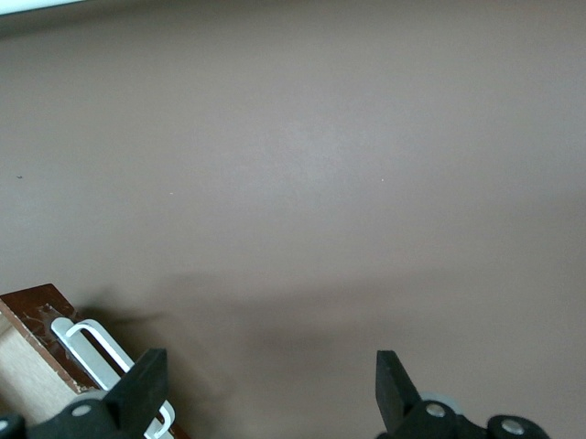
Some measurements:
From the lens, the surface at (342, 219) is about 52.7cm away.
The distance from the surface at (269, 309) to the surface at (469, 257) is 30.8cm.
The segment joining the surface at (96, 219) and the surface at (133, 170) has a length of 9.7cm.
The range from the camera to the surface at (554, 187) is 50.5cm.
